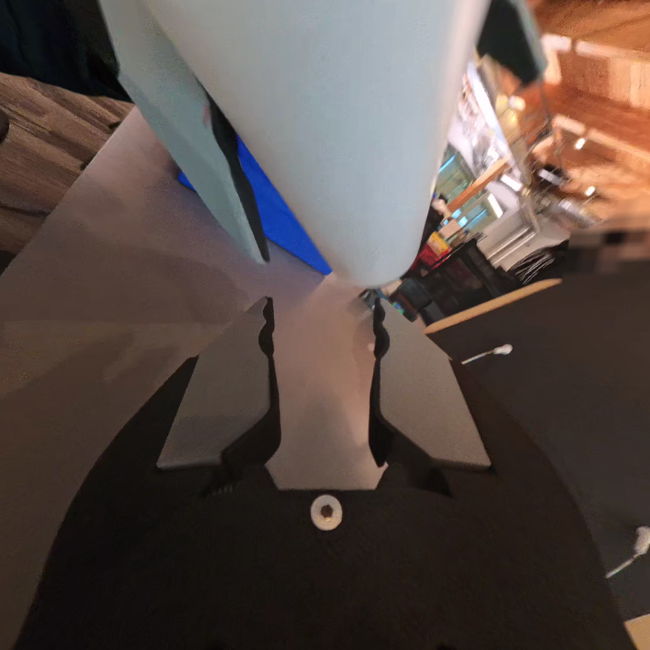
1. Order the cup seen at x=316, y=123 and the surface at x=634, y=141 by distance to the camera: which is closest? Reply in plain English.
Between the cup seen at x=316, y=123 and the surface at x=634, y=141, the one more in the foreground is the cup seen at x=316, y=123.
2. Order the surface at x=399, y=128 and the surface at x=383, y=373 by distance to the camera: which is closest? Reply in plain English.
Between the surface at x=399, y=128 and the surface at x=383, y=373, the one more in the foreground is the surface at x=399, y=128.
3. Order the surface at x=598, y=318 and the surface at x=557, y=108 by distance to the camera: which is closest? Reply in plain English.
Between the surface at x=598, y=318 and the surface at x=557, y=108, the one more in the foreground is the surface at x=598, y=318.
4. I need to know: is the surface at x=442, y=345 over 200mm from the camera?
yes
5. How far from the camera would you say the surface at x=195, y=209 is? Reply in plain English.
Seen from the camera, the surface at x=195, y=209 lies at a depth of 340mm.
